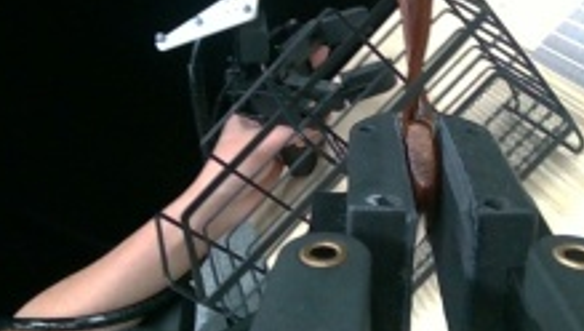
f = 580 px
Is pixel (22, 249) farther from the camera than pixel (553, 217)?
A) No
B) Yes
B
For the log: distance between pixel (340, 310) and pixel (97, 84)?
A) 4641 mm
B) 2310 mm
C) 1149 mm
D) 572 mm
C
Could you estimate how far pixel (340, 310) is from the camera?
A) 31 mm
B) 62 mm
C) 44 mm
B
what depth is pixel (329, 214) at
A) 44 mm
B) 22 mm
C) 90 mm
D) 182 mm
C
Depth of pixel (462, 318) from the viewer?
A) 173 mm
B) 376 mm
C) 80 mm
C
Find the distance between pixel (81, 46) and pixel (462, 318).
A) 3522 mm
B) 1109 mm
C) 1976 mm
B
